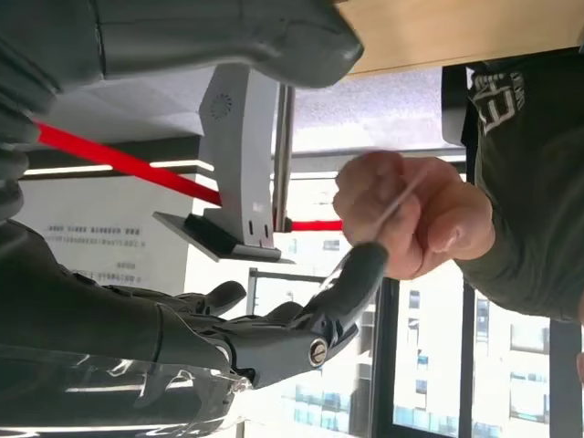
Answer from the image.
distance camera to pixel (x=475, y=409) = 316 cm
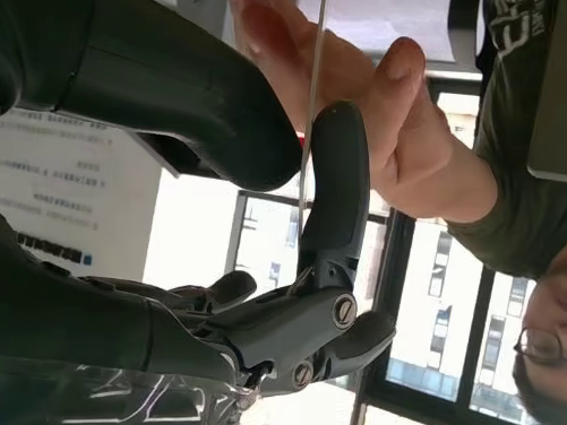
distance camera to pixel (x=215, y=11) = 139 cm
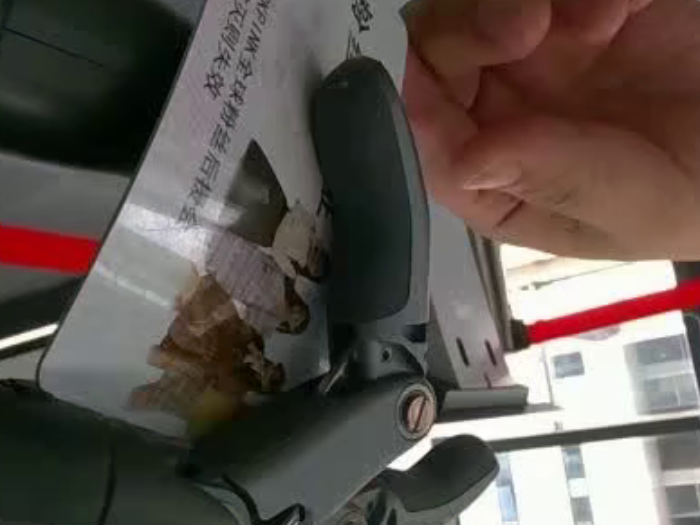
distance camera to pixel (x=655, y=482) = 345 cm
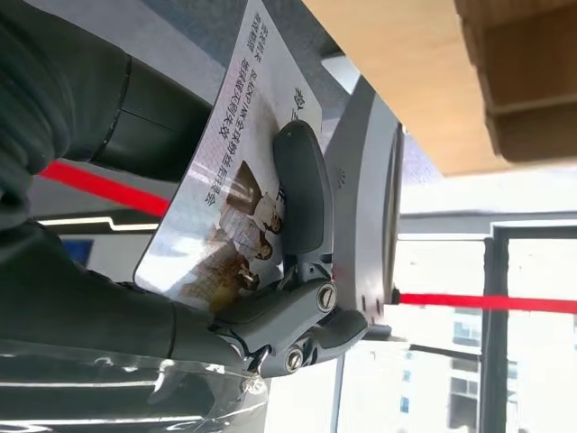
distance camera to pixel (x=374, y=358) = 367 cm
